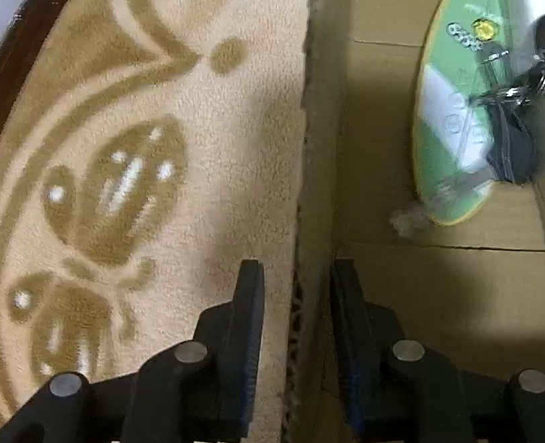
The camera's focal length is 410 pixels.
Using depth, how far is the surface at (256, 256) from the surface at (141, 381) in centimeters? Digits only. 12.9
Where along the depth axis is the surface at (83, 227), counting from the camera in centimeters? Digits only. 23.4
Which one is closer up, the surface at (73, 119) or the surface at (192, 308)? surface at (192, 308)
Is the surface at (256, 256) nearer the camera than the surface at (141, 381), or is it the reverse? surface at (141, 381)
